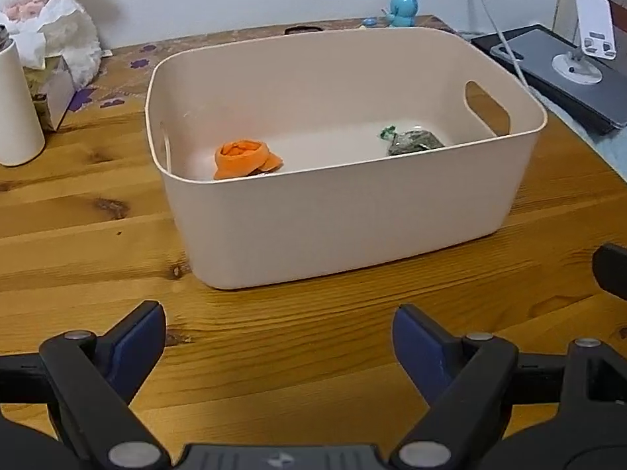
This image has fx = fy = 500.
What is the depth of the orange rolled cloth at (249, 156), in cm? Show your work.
Physical size ~ 5.6 cm
Opposite edges: (215, 162), (273, 153)
Size in the image = sqrt((273 - 215)**2 + (162 - 153)**2) = 59 px
Distance from the camera = focal length * physical size / size in the image = 500 * 5.6 / 59 = 47.5 cm
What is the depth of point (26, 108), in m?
0.49
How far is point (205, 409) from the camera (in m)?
0.30
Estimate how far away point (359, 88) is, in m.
0.49
